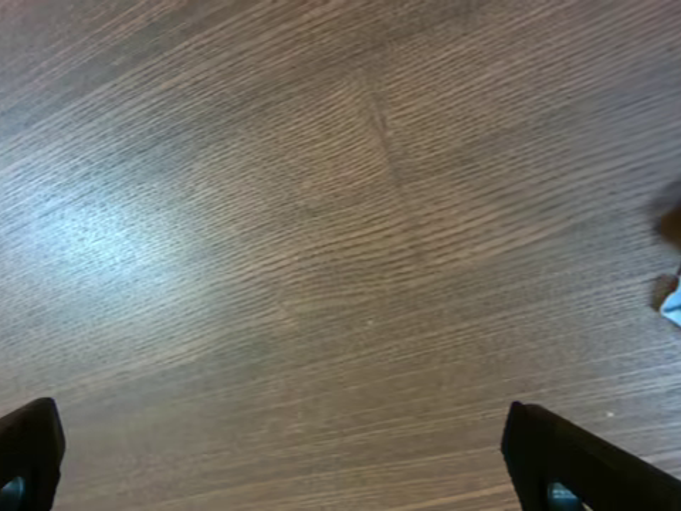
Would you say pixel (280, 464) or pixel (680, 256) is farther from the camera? pixel (280, 464)
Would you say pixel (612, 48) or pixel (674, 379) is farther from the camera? pixel (674, 379)
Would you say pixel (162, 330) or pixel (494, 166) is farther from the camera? pixel (162, 330)
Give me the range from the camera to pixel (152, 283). about 9.5 inches
